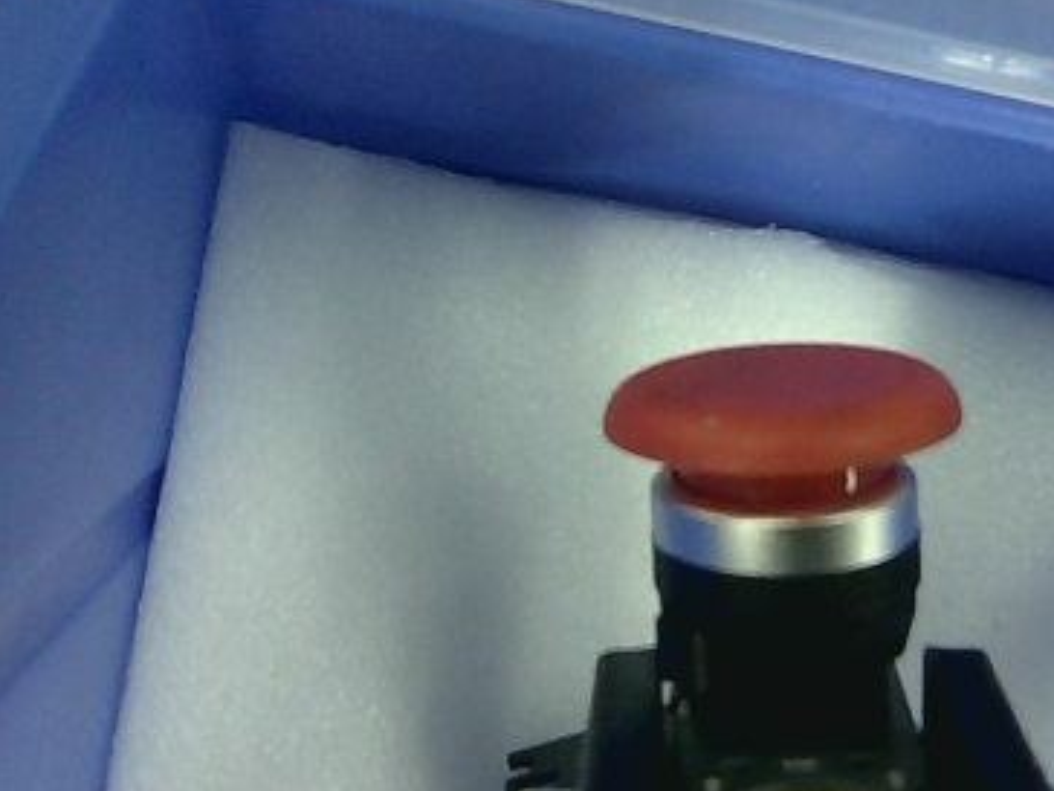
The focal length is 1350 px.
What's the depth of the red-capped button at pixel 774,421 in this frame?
Roughly 0.137 m from the viewpoint.

